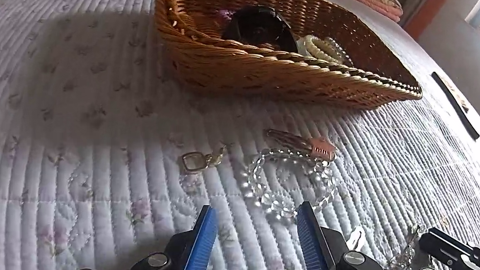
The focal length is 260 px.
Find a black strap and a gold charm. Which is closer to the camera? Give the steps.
Black strap: at (456, 105), depth ≈ 61.3 cm
Gold charm: at (200, 159), depth ≈ 15.7 cm
Compare the depths: 15.7 < 61.3
Closer to the camera: gold charm
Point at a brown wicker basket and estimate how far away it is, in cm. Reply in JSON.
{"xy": [300, 77], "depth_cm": 17.0}
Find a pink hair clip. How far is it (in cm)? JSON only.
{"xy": [300, 143], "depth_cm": 19.7}
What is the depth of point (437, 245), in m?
0.17
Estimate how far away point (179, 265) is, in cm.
8.0
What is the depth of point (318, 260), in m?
0.08
